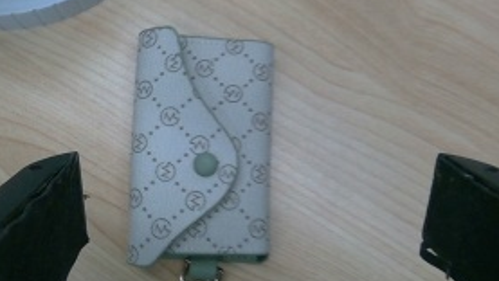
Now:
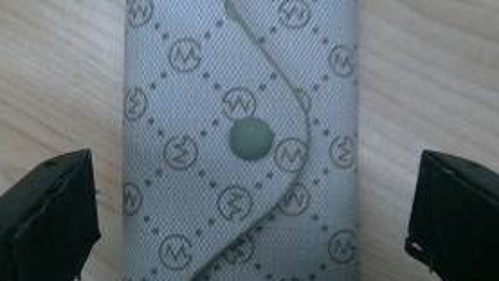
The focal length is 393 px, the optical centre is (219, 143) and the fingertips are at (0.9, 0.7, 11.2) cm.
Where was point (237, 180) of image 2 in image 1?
[197, 188]
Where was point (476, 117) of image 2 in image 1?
[346, 156]
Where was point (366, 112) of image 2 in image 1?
[278, 150]
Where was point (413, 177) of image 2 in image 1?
[308, 191]
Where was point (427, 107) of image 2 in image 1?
[316, 148]
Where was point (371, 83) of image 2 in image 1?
[283, 133]
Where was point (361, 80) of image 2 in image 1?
[275, 131]
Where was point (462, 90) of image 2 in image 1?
[337, 139]
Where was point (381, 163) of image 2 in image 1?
[287, 182]
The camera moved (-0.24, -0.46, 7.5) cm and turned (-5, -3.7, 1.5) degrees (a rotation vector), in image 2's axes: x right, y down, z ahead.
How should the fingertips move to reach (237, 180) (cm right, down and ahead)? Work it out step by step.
Same point in image 1: (197, 188)
Lens distortion: small
With the camera's turn undone = (197, 188) rotated by (5, 3.7, -1.5) degrees = (223, 154)
Shift in y = 154 - 180 = -26 px
Pixels from centre = 154 - 143 = 11 px
Depth = (focal length × move down - pixels from centre × move ahead) / shift = (393 × (-0.46) - 11 × 7.5) / (-26) = (-180.78 - 82.5) / (-26) = -263.28 / (-26) = 10.1 cm
Right of the camera = (x - centre x) × depth / focal length = (237 - 219) × 10.1 / 393 = 0.5 cm
Down from the camera = (y - centre y) × depth / focal length = (180 - 143) × 10.1 / 393 = 1.0 cm
From the fingertips = (right, down, depth) - fingertips = (0.5, 1.0, 10.1) - (0.9, 0.7, 11.2) = (-0.4, 0.3, -1.1) cm
Between the fingers? yes
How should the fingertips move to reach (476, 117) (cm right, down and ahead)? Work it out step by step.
Same point in image 1: (346, 156)
Lens distortion: small
With the camera's turn undone = (346, 156) rotated by (5, 3.7, -1.5) degrees = (375, 118)
Shift in x = 375 - 476 = -101 px
Pixels from centre = 375 - 219 = 156 px
Depth = (focal length × move right - pixels from centre × move ahead) / shift = (393 × (-0.24) - 156 × 7.5) / (-101) = (-94.32 - 1170) / (-101) = -1264.32 / (-101) = 12.5 cm
Right of the camera = (x - centre x) × depth / focal length = (476 - 219) × 12.5 / 393 = 8.2 cm
Down from the camera = (y - centre y) × depth / focal length = (117 - 143) × 12.5 / 393 = -0.8 cm
From the fingertips = (right, down, depth) - fingertips = (8.2, -0.8, 12.5) - (0.9, 0.7, 11.2) = (7.3, -1.5, 1.3) cm
Between the fingers? no
